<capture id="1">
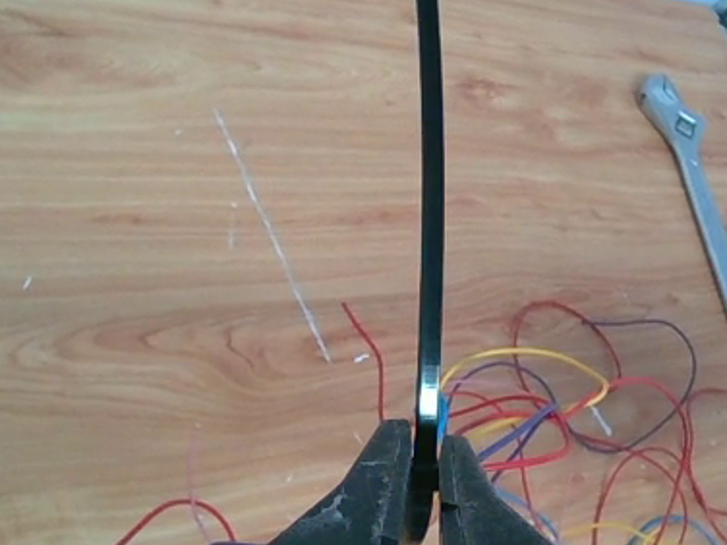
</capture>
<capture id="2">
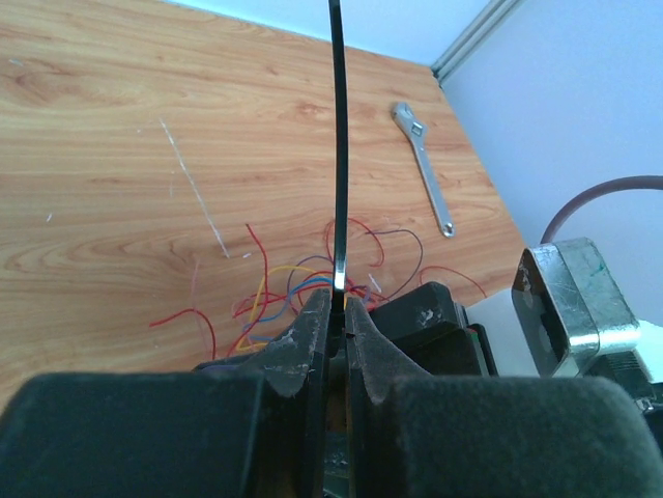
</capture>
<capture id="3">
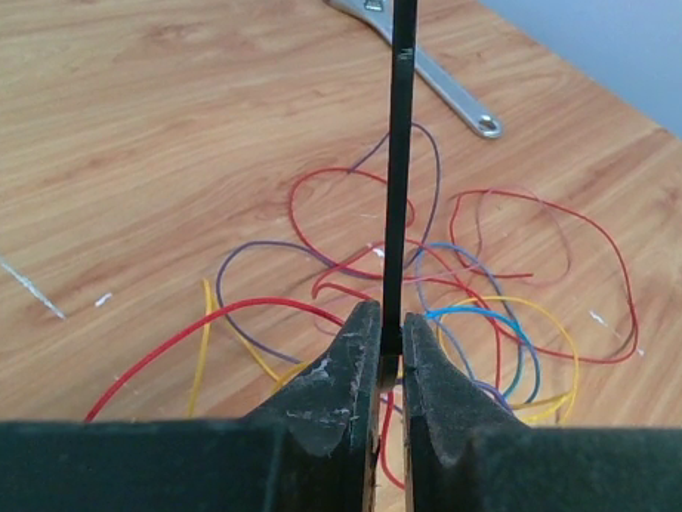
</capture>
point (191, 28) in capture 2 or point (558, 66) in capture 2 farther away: point (558, 66) in capture 2
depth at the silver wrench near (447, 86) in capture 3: 48.9 cm
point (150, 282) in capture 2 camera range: 34.0 cm
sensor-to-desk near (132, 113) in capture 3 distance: 38.9 cm
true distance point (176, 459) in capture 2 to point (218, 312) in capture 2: 34.5 cm
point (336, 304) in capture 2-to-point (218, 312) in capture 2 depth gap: 22.9 cm
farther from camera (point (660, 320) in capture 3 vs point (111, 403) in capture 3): point (660, 320) in capture 3
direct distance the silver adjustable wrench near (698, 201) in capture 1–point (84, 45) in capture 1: 45.5 cm
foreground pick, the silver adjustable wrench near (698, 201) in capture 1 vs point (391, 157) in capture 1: point (391, 157) in capture 1
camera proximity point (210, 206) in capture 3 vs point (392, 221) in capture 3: point (392, 221) in capture 3
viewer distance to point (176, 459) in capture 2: 3.1 cm
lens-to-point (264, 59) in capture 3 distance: 46.5 cm
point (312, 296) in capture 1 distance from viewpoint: 41.6 cm
